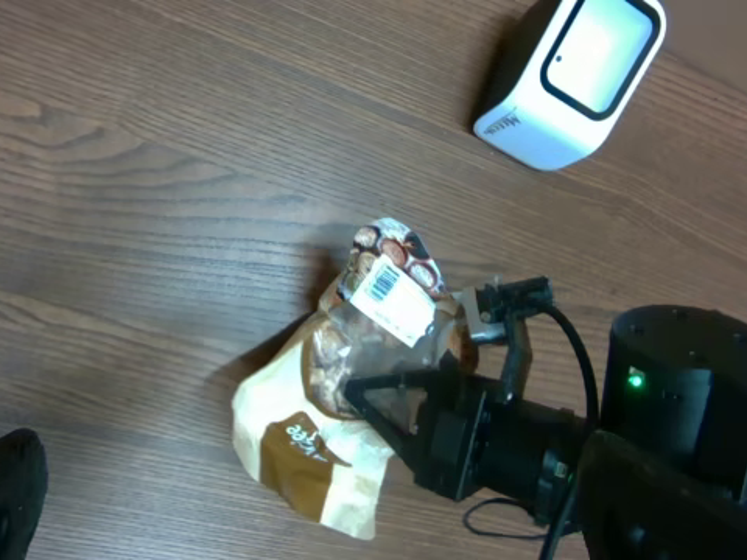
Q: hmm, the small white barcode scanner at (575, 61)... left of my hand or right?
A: Going by the photo, right.
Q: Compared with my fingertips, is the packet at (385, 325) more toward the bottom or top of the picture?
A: The packet at (385, 325) is nearer the top of the picture than the fingertips.
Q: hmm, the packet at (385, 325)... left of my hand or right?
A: Going by the photo, right.
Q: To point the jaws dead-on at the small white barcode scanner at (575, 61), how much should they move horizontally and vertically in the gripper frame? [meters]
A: It's 0.195m right and 0.056m up in the gripper's frame.
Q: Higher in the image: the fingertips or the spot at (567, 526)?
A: In the image, the fingertips appear higher than the spot at (567, 526).
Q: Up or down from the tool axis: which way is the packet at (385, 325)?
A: For pointing at the packet at (385, 325), the required vertical shift in the gripper frame is down.
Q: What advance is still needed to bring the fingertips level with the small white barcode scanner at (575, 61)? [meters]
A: Roughly 0.328m.
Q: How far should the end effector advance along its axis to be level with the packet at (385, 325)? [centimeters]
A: Roughly 19.4cm.
